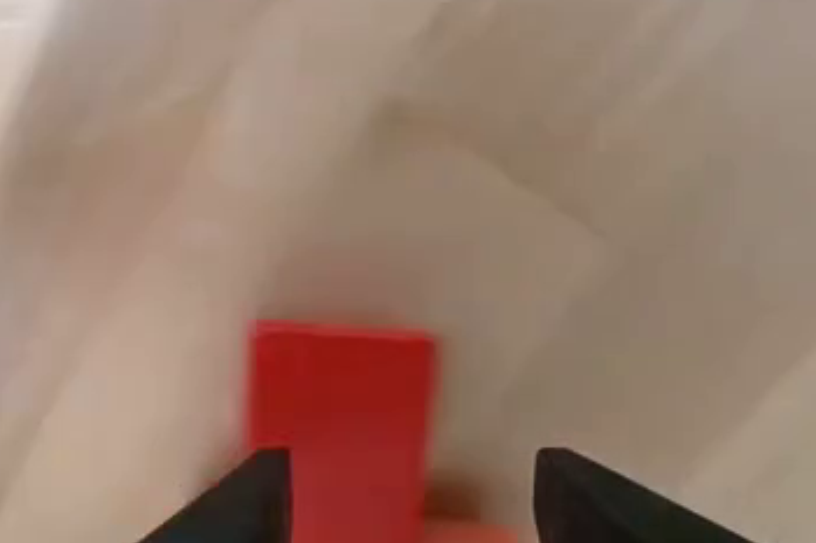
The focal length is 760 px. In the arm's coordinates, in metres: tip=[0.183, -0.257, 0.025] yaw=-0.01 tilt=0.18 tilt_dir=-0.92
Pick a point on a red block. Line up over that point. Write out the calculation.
Red block: pixel (343, 427)
Spot straight below the gripper: (392, 440)
Offset right in the image ≈ -0.008 m
Offset up in the image ≈ 0.002 m
Image right, in the arm's axes = (cos(yaw), sin(yaw)) = (cos(-0.01), sin(-0.01)) = (1.000, -0.010)
Image up, in the arm's axes = (-sin(yaw), cos(yaw)) = (0.010, 1.000)
Move = offset right × image right + offset up × image up = -0.008 × (1.000, -0.010) + 0.002 × (0.010, 1.000) = (-0.008, 0.002) m
Goal = tip + move = (0.183, -0.257) + (-0.008, 0.002) = (0.175, -0.255) m
Distance to move = √((-0.008)² + 0.002²) = 0.008 m
Lined up already (within 0.02 m)? 0.008 < 0.02, so yes
